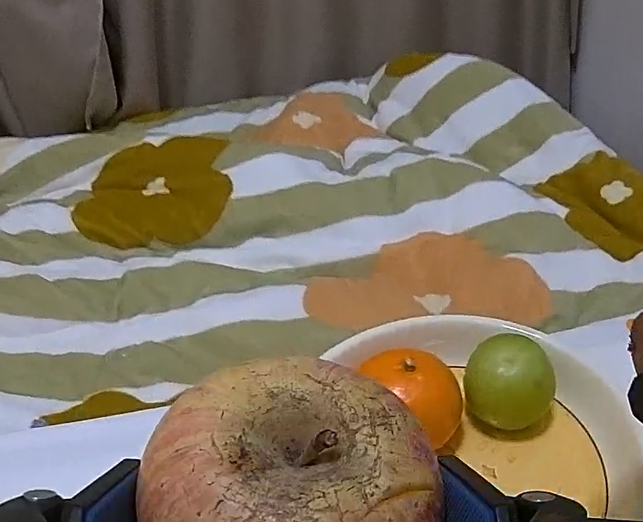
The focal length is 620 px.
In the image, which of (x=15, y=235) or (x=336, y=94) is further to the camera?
(x=336, y=94)

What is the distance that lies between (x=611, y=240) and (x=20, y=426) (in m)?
0.780

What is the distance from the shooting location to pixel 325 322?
680mm

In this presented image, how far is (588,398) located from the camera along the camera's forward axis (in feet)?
1.066

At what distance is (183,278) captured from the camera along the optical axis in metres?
0.774

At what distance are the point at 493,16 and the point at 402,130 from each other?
18.58 inches

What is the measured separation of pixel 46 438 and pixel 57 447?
0.044ft

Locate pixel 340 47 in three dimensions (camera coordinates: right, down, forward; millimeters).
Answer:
(46, -473, 1305)

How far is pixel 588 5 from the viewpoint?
1.227 metres

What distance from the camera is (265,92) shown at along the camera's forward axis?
133.0cm

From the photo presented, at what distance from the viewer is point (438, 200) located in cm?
83.4

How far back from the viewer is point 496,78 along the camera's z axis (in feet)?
3.455

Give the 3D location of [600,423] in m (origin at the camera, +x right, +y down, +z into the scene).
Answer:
(0.158, 0.087, 0.313)

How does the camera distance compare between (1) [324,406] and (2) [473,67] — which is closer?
(1) [324,406]

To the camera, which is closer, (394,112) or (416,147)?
(416,147)

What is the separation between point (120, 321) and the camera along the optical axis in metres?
0.736

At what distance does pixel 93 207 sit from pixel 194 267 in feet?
0.799
